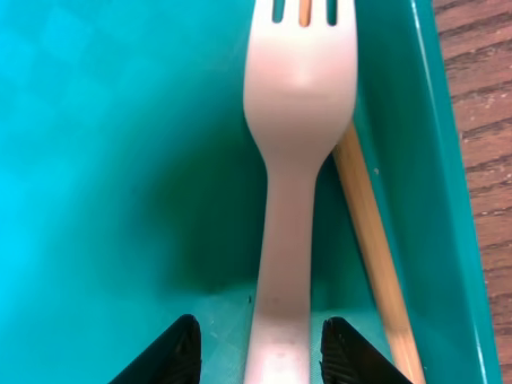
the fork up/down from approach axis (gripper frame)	0.061 m up
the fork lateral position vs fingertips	0.009 m right
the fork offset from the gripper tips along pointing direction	0.015 m
